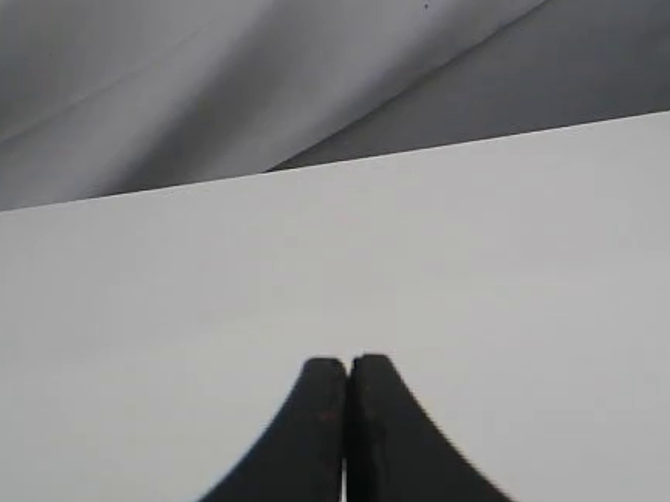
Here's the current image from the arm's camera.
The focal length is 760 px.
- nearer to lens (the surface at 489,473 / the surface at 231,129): The surface at 489,473.
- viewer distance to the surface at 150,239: 24 inches.
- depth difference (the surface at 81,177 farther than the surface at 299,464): 33 inches.
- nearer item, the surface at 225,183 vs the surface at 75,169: The surface at 225,183.
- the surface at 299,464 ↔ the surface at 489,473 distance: 11 inches.
